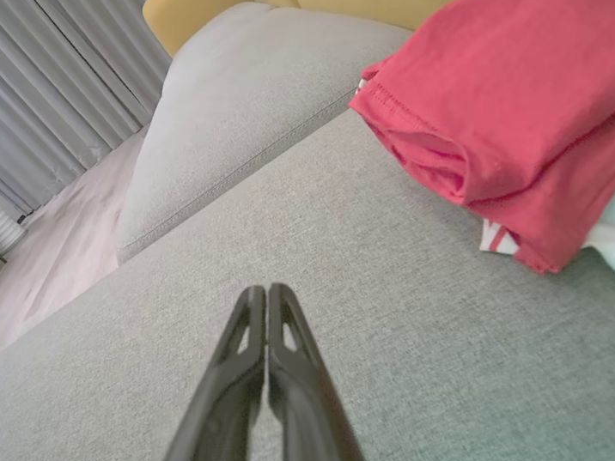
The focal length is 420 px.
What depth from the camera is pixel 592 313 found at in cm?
15.0

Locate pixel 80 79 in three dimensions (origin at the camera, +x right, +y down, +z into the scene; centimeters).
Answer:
(-180.1, -120.5, 327.7)

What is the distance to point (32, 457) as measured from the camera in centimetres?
23.9

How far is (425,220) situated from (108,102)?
3.754 metres

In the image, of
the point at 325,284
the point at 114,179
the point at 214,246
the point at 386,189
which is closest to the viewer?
the point at 325,284

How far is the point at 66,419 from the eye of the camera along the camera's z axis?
0.815 feet

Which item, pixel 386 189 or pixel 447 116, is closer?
pixel 447 116

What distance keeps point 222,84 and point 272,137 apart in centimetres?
33.7

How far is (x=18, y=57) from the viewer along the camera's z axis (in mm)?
3110

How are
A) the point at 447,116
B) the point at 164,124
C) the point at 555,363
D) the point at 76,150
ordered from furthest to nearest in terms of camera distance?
the point at 76,150 → the point at 164,124 → the point at 447,116 → the point at 555,363

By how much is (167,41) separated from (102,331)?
267.6 cm

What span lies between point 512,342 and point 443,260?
0.162 feet

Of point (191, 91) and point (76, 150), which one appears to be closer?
point (191, 91)

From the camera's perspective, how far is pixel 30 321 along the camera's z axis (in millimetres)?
1584

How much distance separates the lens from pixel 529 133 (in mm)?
162

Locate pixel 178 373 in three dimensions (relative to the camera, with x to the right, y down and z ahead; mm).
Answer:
(-72, 80, 226)

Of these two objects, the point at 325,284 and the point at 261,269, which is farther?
the point at 261,269

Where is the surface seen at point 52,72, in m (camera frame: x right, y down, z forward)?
(-1.991, -1.245, 3.207)

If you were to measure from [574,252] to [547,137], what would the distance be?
4.1cm

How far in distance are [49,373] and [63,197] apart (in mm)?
3421

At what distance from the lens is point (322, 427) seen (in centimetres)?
6.3

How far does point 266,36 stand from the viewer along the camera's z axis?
996 mm

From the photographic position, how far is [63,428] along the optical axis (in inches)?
9.59
